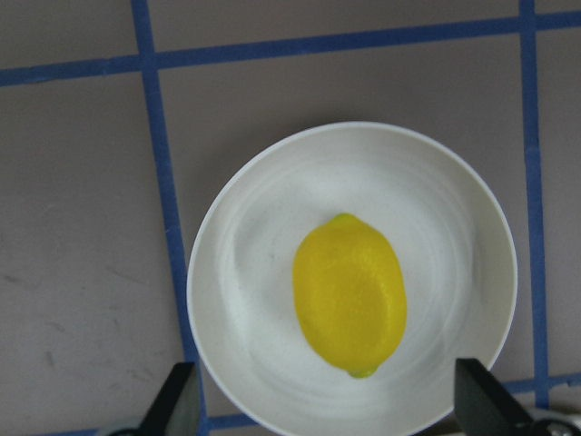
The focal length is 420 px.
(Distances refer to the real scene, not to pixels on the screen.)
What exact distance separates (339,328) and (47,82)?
0.225 meters

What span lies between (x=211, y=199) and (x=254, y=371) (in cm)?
11.4

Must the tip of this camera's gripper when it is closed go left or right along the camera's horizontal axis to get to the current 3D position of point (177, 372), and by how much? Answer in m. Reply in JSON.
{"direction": "left", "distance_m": 0.049}

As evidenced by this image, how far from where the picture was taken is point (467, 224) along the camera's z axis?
0.864ft

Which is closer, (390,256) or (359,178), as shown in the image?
(390,256)

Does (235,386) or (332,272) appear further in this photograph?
(235,386)

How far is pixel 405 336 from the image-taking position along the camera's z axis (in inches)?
11.05

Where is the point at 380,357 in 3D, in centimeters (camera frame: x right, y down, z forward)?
(4.6, 7.3, 22.2)

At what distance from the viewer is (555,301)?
0.284m

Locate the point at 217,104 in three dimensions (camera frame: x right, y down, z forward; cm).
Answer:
(-4.6, -7.0, 26.0)

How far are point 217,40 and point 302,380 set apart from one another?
0.223 metres

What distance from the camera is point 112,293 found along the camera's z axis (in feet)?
0.901

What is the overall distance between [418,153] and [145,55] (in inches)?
6.83

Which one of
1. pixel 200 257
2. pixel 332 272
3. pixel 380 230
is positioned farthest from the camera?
pixel 380 230

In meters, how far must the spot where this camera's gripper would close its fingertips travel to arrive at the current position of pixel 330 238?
0.080

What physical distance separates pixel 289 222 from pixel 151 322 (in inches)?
4.43

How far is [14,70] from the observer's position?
0.254 m

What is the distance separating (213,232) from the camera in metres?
0.252

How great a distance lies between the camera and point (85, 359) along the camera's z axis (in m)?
0.280

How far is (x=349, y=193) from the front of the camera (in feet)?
0.873

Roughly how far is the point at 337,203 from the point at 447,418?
0.556 ft

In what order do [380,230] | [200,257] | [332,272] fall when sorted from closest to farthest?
[332,272], [200,257], [380,230]

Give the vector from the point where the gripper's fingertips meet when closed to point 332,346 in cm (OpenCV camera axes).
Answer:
(0.9, 0.9, 6.0)

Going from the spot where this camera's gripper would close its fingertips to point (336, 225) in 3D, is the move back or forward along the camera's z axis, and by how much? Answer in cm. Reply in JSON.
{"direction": "forward", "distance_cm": 7.0}

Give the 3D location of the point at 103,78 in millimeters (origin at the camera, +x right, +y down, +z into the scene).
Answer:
(-115, -85, 256)

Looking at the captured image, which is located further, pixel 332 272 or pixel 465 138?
pixel 465 138

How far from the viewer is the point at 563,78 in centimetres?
26.3
